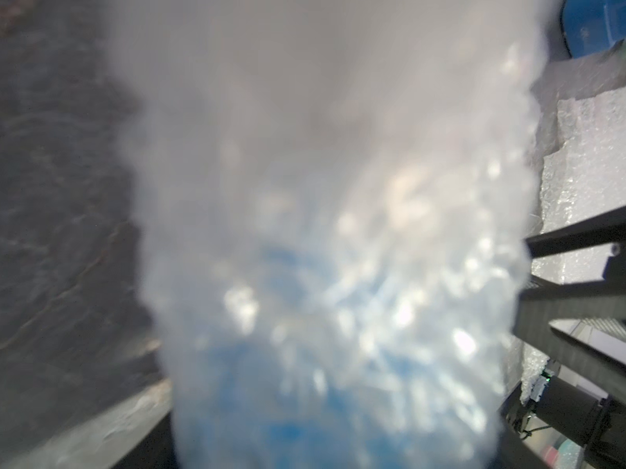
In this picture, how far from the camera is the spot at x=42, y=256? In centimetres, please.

7.6

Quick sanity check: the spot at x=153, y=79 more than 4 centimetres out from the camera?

yes

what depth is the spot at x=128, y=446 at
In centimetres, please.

10.0

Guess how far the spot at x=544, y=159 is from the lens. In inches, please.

8.9

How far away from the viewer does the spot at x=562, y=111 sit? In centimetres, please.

22.5

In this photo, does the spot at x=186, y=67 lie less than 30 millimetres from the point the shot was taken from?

no

